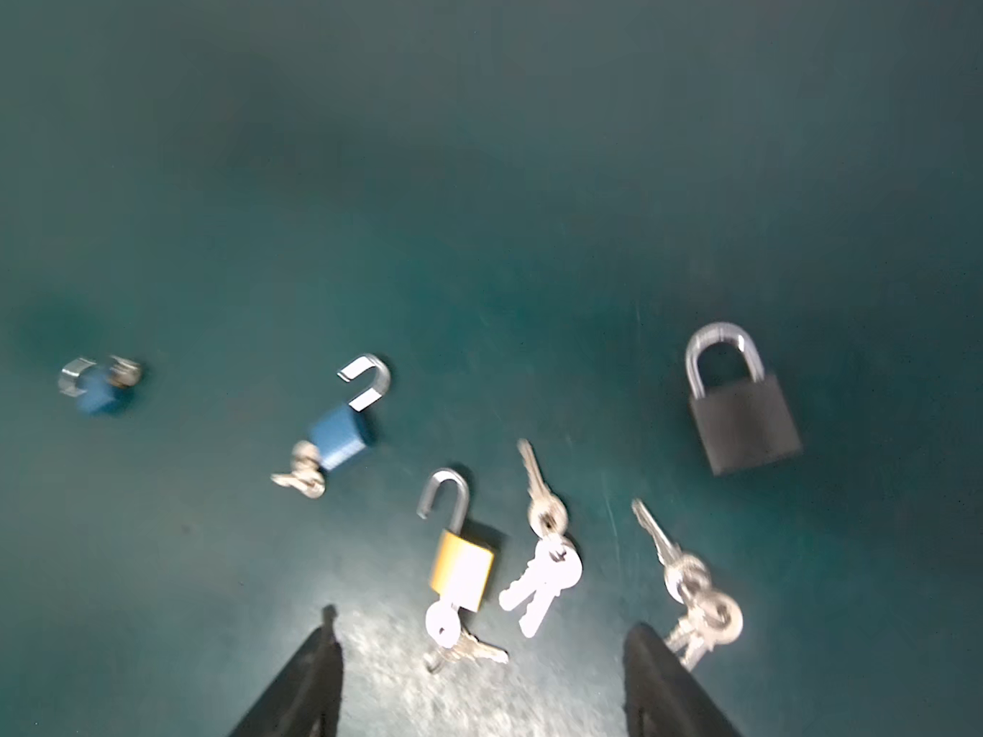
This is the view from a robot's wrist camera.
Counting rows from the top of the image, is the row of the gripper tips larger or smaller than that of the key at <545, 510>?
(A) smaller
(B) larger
(B) larger
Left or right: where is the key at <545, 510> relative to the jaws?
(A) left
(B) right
(B) right
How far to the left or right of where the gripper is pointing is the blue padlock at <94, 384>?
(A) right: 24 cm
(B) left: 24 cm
(B) left: 24 cm
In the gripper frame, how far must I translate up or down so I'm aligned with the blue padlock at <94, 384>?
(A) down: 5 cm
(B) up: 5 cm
(A) down: 5 cm
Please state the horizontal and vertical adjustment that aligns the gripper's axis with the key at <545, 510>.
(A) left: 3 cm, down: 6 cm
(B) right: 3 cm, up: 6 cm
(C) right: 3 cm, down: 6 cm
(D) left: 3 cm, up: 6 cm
(C) right: 3 cm, down: 6 cm
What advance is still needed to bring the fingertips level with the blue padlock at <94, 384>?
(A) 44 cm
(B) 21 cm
(B) 21 cm
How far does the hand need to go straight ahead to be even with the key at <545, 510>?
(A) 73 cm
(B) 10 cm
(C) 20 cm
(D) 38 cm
(B) 10 cm
